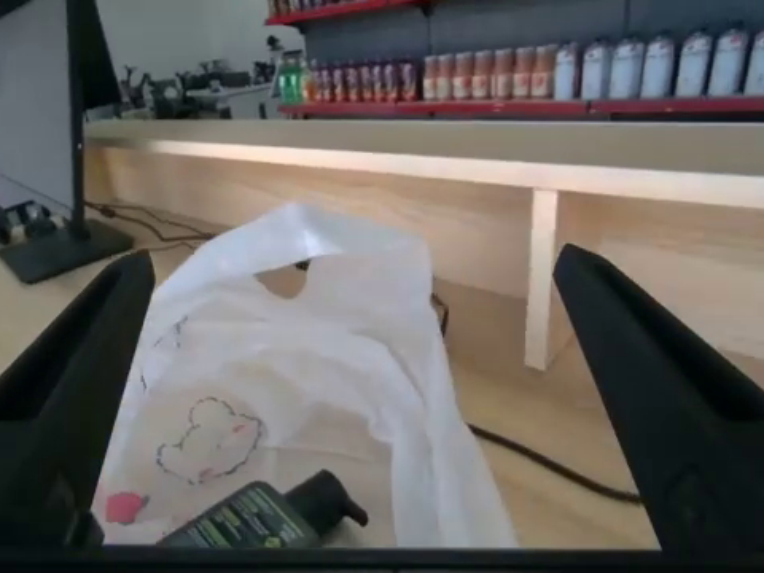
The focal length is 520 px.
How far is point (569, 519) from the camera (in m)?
0.32
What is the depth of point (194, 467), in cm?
37.5
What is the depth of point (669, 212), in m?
0.41
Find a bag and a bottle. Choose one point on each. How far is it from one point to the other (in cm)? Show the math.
Bag: at (284, 389), depth: about 39.9 cm
Bottle: at (260, 519), depth: about 29.2 cm
Offset in the image plane: about 5.3 cm
Depth offset = 39.9 - 29.2 = 10.7 cm
Distance = sqrt(offset in the image plane^2 + depth offset^2) = sqrt(5.3^2 + 10.7^2) = 11.9 cm
